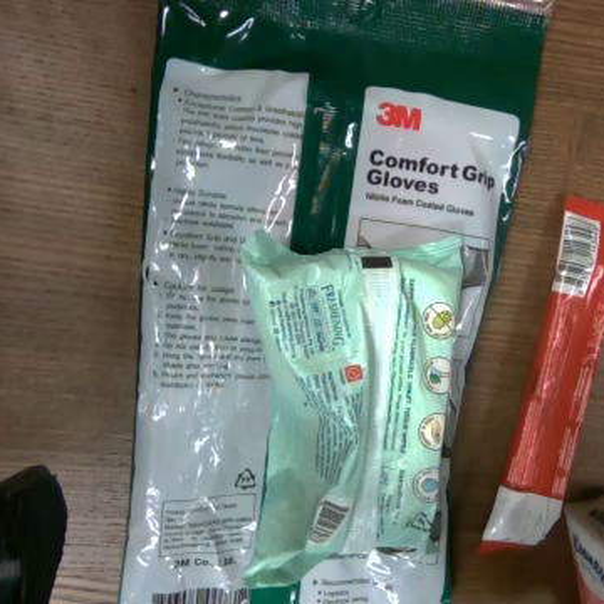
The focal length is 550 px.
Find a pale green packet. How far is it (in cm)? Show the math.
Location: (356, 307)
Edges: (352, 250), (352, 552)
Apparent size = 552 − 250 = 302 px
Physical size ≈ 10.8 cm
Distance from the camera = focal length × physical size / apparent size = 550 × 10.8 / 302 = 19.7 cm
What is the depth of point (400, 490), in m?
0.187
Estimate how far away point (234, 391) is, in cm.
20.0
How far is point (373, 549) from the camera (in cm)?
21.9
